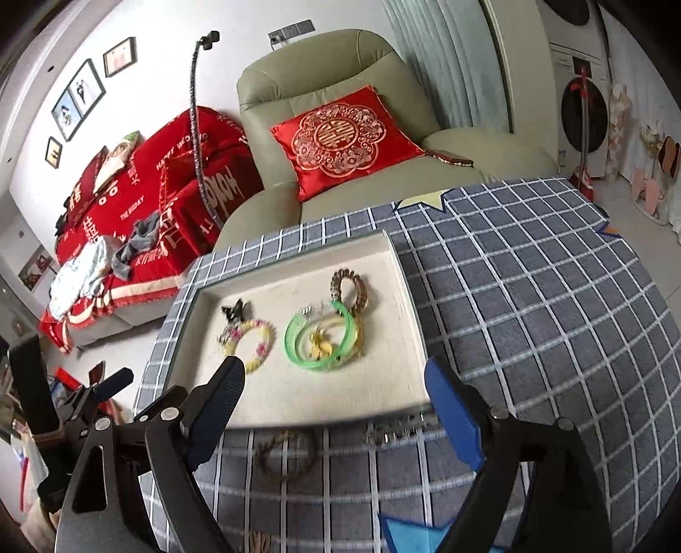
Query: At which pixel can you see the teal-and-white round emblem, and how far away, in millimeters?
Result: teal-and-white round emblem not visible
Query: distance from camera to the surface at (287, 418) in millimeters?
Result: approximately 219 mm
Query: Point to a shallow cream tray.
Result: (387, 312)
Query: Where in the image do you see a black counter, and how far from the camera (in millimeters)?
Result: no black counter visible
